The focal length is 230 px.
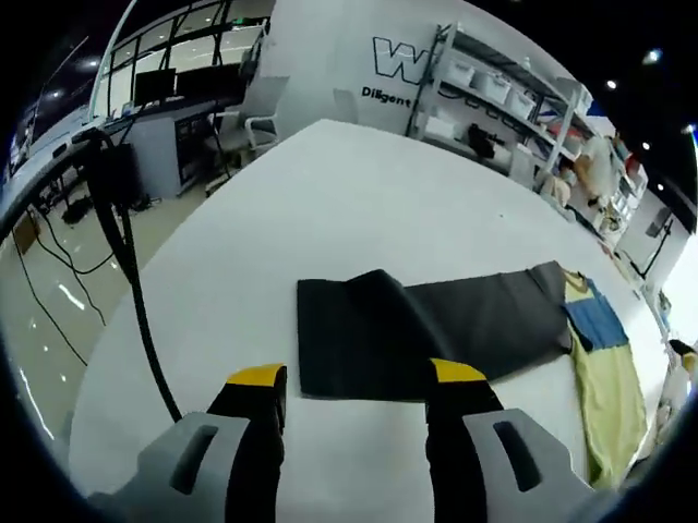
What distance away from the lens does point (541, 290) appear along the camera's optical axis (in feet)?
0.763

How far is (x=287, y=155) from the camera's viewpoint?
39.1 cm

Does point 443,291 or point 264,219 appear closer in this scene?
point 443,291

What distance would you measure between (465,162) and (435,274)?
0.760 m

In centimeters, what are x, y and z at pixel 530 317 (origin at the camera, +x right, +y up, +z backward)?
(18.7, -6.0, -18.6)

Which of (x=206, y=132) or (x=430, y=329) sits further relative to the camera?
(x=206, y=132)

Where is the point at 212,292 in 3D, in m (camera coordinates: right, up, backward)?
(-0.107, -0.024, -0.150)

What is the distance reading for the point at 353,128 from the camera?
2.444 feet

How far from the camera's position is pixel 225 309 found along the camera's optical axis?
14.2 centimetres

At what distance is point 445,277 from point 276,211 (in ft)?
0.632

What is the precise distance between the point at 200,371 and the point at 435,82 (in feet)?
6.876

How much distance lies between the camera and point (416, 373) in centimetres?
13.3

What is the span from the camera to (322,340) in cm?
14.0

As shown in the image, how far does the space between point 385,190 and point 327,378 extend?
29.4cm

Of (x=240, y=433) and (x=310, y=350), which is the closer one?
(x=240, y=433)

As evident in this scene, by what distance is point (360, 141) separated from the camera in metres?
0.588

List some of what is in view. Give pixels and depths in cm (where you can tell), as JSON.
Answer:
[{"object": "sleeve", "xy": [436, 327], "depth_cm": 15.9}, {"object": "black cable", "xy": [142, 316]}]

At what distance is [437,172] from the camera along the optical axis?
517mm
